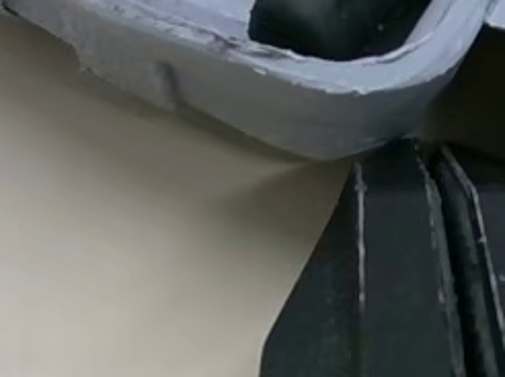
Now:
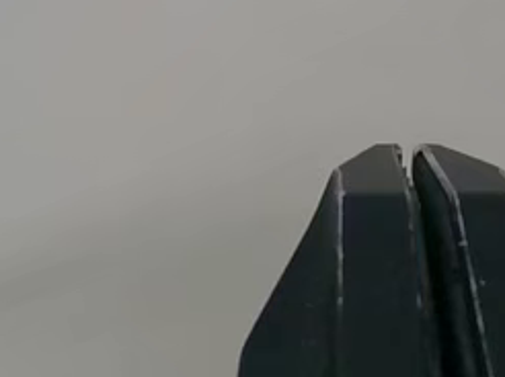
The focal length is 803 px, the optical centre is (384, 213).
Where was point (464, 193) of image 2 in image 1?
on the gripper
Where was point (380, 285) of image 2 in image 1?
on the gripper
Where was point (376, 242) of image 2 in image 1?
on the gripper
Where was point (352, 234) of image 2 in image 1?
on the gripper
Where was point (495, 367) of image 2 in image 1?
on the gripper
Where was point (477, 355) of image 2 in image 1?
on the gripper
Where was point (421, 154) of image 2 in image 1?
on the gripper
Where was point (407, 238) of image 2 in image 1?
on the gripper
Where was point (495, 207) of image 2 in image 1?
on the gripper
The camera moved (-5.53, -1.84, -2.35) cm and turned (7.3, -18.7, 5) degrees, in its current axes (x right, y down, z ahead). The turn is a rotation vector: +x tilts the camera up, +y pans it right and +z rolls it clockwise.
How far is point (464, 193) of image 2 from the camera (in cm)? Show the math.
Same point in image 1: it moves with the camera, so can't triangulate
Estimated depth ≈ 7.3 cm
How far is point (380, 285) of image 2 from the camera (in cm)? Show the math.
Same point in image 1: it moves with the camera, so can't triangulate
Estimated depth ≈ 6.6 cm
